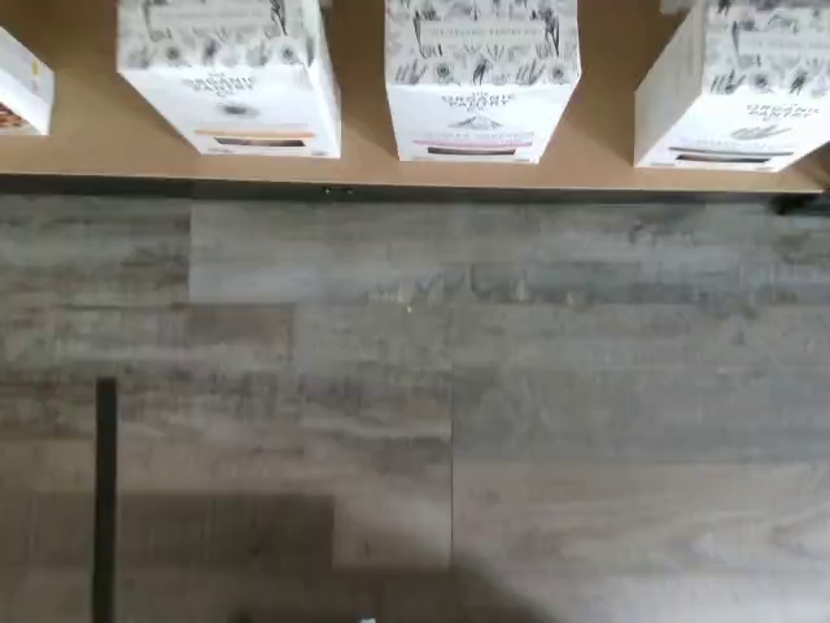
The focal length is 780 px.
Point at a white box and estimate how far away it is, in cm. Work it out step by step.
Location: (483, 72)
Edges: (387, 81), (577, 81)
Size in pixels = 577 - 387 = 190 px
Real size ≈ 11.8 cm
Distance from the camera = focal length · real size / size in pixels = 780 · 11.8 / 190 = 48.4 cm
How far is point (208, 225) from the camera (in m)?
0.738
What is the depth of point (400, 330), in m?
0.725
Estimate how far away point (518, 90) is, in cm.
49.3
